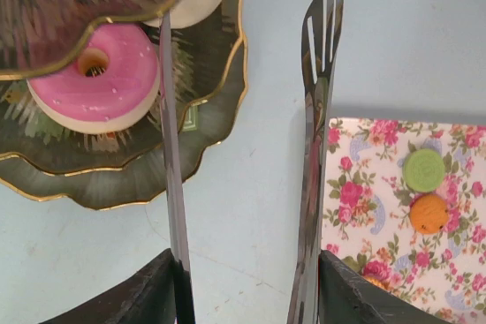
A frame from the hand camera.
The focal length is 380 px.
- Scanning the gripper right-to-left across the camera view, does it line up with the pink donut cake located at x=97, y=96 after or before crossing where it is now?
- after
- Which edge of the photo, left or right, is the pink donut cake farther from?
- right
